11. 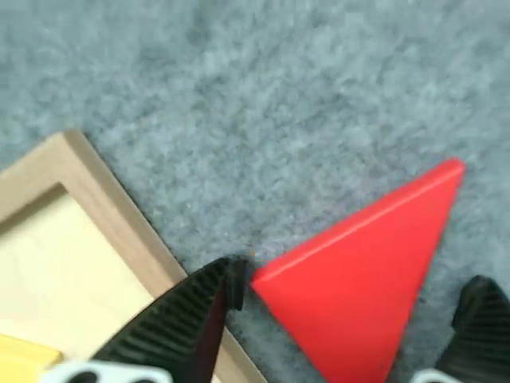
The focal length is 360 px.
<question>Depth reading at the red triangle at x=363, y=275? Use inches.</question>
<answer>About 4.1 inches</answer>
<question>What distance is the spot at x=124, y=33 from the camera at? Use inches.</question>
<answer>About 3.7 inches</answer>
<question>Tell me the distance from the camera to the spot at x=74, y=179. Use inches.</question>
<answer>About 4.0 inches</answer>
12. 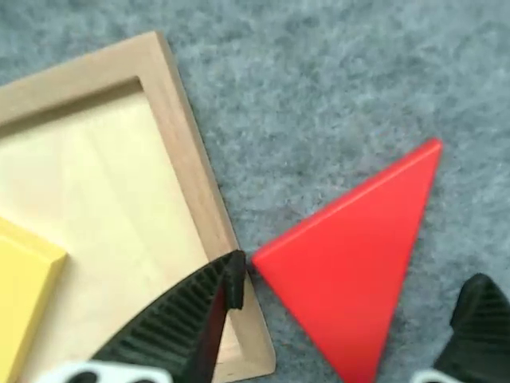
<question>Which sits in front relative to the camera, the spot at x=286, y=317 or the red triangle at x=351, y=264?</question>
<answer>The red triangle at x=351, y=264</answer>
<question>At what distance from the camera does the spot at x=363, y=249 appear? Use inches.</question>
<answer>About 4.3 inches</answer>
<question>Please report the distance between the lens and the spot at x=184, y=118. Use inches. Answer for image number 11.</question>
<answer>About 4.0 inches</answer>
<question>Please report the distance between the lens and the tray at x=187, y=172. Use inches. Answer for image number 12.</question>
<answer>About 4.3 inches</answer>
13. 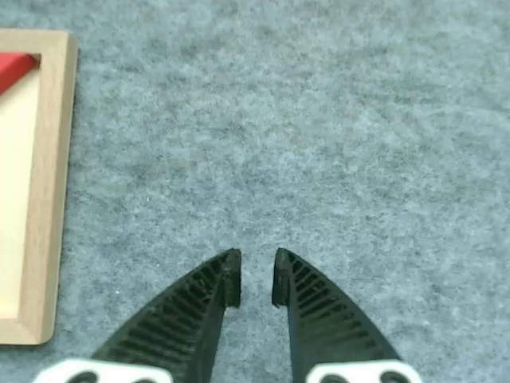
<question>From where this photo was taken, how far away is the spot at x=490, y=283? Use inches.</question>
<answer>About 5.8 inches</answer>
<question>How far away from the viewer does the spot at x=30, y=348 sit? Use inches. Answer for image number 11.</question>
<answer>About 5.1 inches</answer>
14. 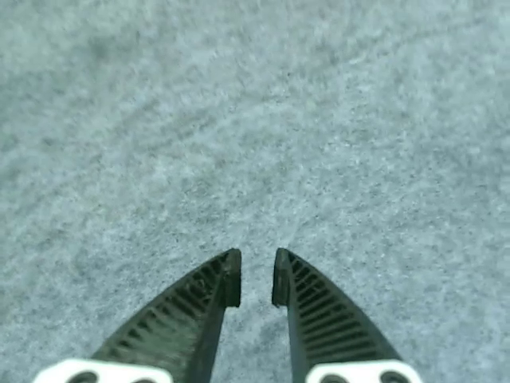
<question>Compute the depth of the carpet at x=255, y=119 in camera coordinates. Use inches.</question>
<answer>About 6.6 inches</answer>
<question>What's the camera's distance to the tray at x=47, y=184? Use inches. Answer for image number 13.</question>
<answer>About 5.4 inches</answer>
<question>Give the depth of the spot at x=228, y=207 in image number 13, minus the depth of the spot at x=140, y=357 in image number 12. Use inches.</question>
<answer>2.7 inches</answer>
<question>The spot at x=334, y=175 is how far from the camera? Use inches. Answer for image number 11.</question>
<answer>About 4.0 inches</answer>
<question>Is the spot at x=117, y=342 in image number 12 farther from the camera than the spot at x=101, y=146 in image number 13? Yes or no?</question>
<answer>No</answer>
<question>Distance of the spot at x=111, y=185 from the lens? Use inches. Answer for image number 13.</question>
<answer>About 5.7 inches</answer>
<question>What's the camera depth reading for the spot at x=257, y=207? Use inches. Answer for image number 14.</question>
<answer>About 6.3 inches</answer>
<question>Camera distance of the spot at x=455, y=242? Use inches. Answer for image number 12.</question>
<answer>About 4.6 inches</answer>
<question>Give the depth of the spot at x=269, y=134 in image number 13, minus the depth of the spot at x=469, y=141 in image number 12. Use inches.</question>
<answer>1.7 inches</answer>
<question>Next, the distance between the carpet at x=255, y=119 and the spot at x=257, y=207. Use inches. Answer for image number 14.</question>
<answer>About 1.6 inches</answer>
